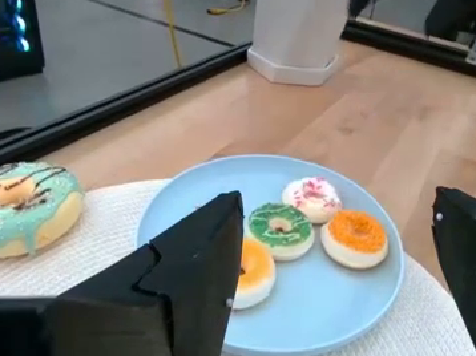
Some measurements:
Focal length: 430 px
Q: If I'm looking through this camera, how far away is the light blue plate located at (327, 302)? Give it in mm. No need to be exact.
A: approximately 285 millimeters
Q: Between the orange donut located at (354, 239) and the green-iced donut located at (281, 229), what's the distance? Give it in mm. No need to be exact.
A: approximately 54 millimeters
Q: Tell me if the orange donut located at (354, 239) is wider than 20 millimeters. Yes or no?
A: yes
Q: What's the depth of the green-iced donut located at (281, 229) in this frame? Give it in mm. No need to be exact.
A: approximately 317 millimeters
